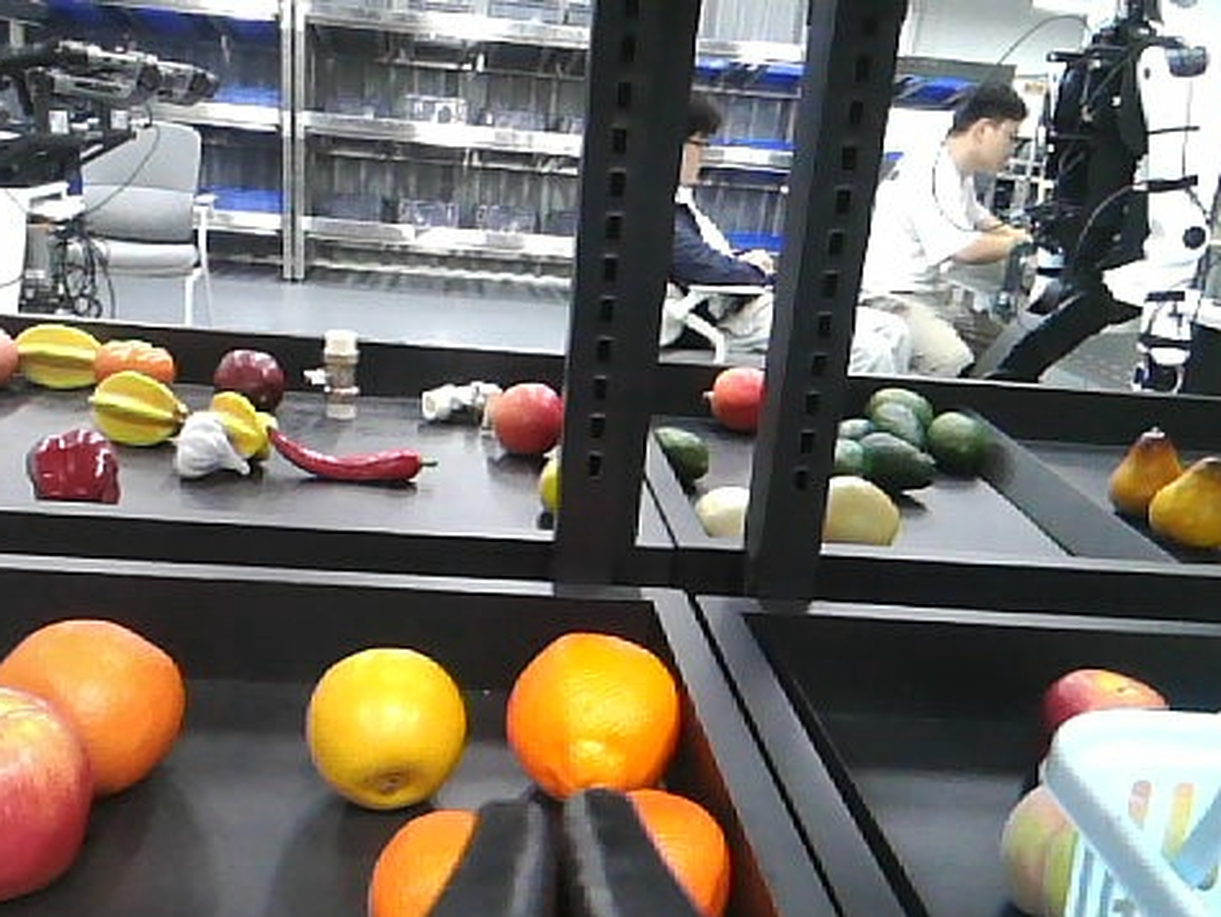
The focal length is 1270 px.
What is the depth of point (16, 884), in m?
0.555
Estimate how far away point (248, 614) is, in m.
0.802
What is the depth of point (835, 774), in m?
0.651
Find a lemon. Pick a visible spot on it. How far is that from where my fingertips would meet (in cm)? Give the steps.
Where the fingertips would meet: at (557, 883), depth ≈ 12.0 cm
Lemon: at (387, 722), depth ≈ 64.1 cm
Forward = object depth − fingertip depth = 64.1 − 12.0 = 52.1 cm
Right of the fingertips ≈ -8.4 cm
Down from the fingertips ≈ 4.9 cm
Total distance = √(forward² + right² + down²) = √(52.1² + (-8.4)² + 4.9²) = 53.0 cm
